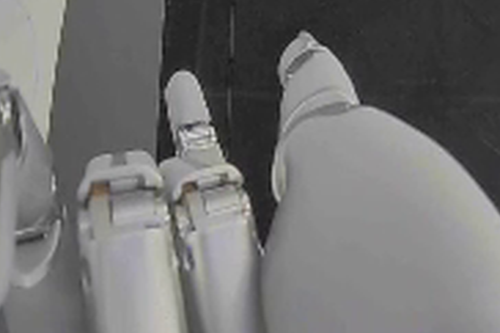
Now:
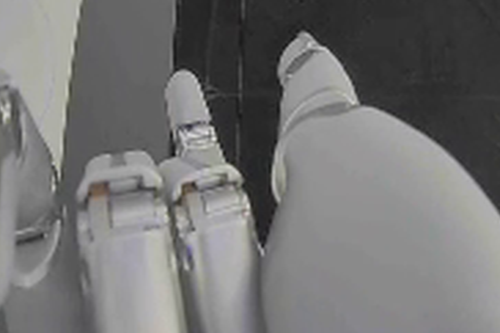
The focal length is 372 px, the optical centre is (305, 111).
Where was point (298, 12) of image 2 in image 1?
[291, 11]
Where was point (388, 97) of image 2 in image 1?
[384, 97]
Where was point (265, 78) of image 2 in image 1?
[260, 77]
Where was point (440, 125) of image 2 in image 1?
[431, 125]
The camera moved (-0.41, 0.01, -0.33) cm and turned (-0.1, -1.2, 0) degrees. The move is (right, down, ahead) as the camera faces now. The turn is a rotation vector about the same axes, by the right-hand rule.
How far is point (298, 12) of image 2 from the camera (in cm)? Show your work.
Same point in image 1: (291, 11)
Lens distortion: too large to triangulate
Depth by eye ≈ 99.7 cm
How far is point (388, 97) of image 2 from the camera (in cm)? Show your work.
Same point in image 1: (384, 97)
Lens distortion: small
Without the rotation = (384, 97) rotated by (0.1, 1.2, 0) degrees = (392, 96)
Disparity in x = 392 − 388 = 4 px, too small to triangulate
Depth by eye ≈ 100.6 cm
